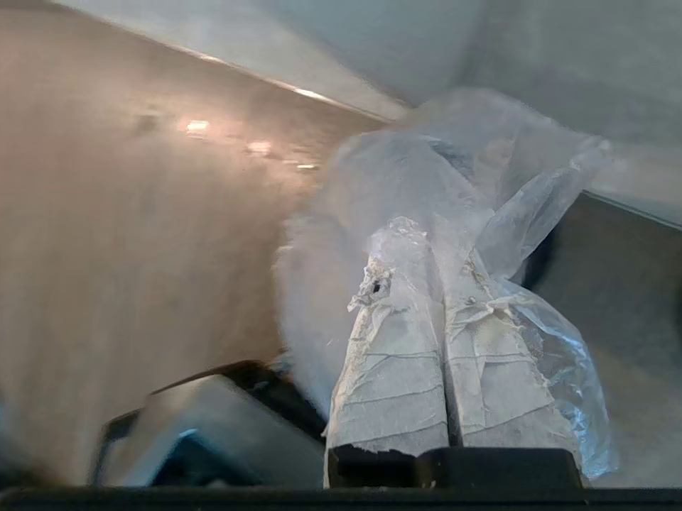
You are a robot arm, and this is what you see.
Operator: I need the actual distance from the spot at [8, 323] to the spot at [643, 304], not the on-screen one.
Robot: approx. 140.5 cm
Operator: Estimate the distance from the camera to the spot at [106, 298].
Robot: approx. 106.5 cm
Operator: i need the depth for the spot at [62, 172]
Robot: approx. 113.4 cm
